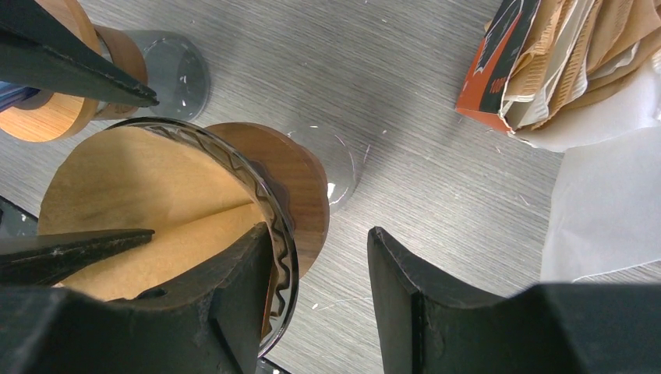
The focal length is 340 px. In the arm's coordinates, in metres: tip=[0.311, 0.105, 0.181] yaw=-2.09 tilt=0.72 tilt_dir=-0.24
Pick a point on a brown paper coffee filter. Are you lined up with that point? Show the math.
Brown paper coffee filter: at (609, 33)
Spot straight below the gripper: (319, 231)
Error right in the picture: about 0.111 m
Error up in the picture: about 0.081 m
Picture right, in the arm's axes = (cos(yaw), sin(yaw)) = (cos(-2.09), sin(-2.09)) = (-0.496, -0.868)
Picture up, in the arm's axes = (-sin(yaw), cos(yaw)) = (0.868, -0.496)
Move = error right * picture right + error up * picture up = 0.111 * (-0.496, -0.868) + 0.081 * (0.868, -0.496) = (0.015, -0.137) m
Goal = tip + move = (0.311, 0.105) + (0.015, -0.137) = (0.326, -0.032) m
Distance to move = sqrt(0.015^2 + (-0.137)^2) = 0.138 m
Lined up (within 0.02 m)? 0.138 >= 0.02, so no
